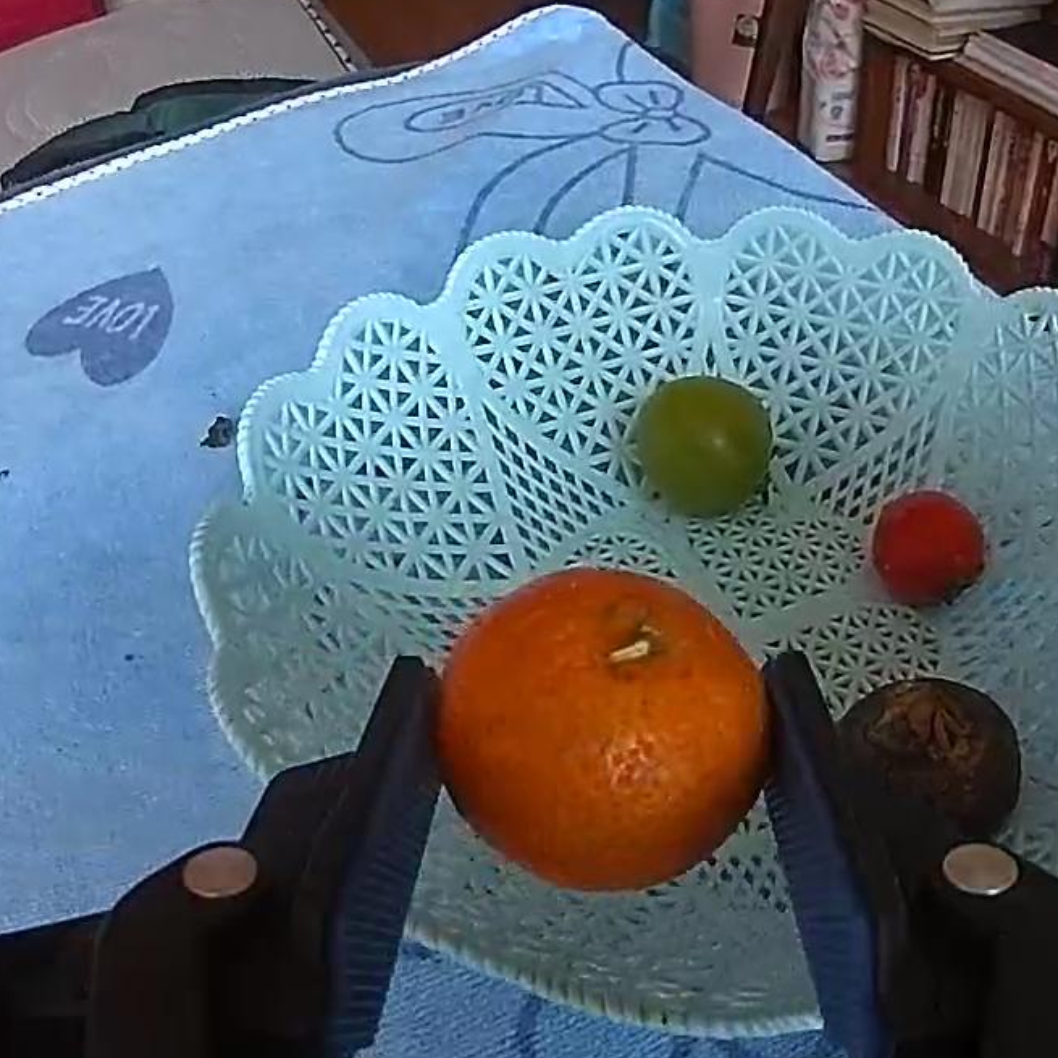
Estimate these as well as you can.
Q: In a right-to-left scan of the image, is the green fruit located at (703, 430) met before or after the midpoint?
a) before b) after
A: a
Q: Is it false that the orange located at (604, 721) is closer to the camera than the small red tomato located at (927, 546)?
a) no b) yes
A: a
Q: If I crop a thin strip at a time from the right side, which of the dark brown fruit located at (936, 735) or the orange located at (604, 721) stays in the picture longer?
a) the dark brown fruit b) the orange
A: b
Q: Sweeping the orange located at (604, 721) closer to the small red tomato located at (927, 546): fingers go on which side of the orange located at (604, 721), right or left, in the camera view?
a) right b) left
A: b
